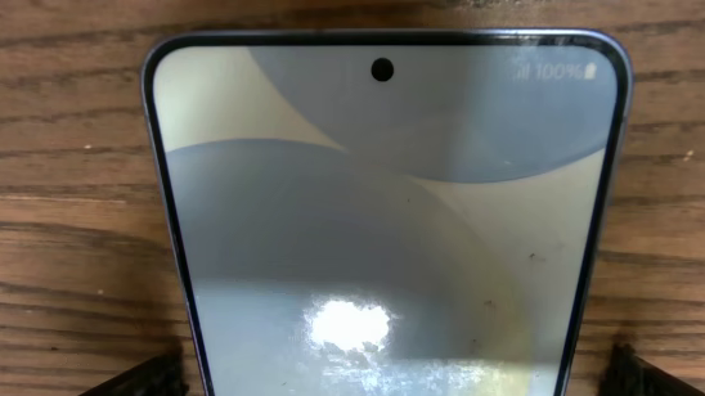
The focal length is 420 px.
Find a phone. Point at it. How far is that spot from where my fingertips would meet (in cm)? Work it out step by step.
Where the fingertips would meet: at (377, 380), depth ≈ 9.5 cm
Phone: at (385, 160), depth ≈ 6.9 cm
Ahead = object depth − fingertip depth = 6.9 − 9.5 = -2.6 cm
Right of the fingertips ≈ 0.1 cm
Down from the fingertips ≈ -4.6 cm
Total distance = √(ahead² + right² + down²) = √((-2.6)² + 0.1² + (-4.6)²) = 5.3 cm
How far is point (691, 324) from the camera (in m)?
0.09
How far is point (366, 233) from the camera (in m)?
0.07
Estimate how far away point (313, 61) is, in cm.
6.3
